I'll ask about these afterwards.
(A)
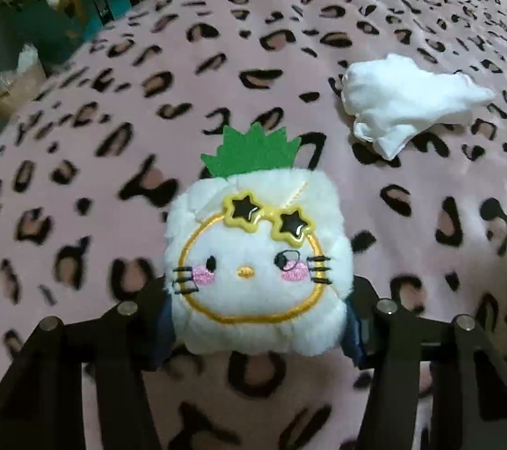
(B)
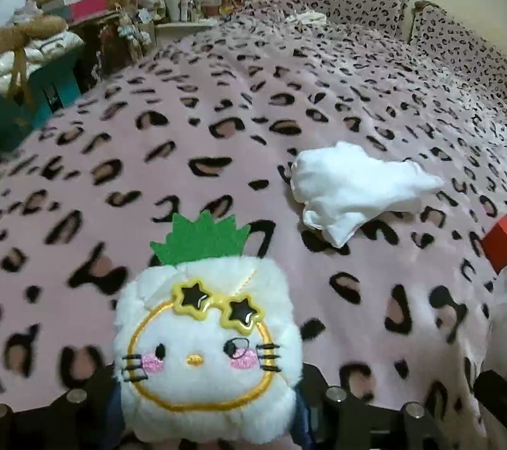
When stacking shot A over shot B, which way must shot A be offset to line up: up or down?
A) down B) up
A)
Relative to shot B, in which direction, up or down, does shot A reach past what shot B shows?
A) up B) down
B)
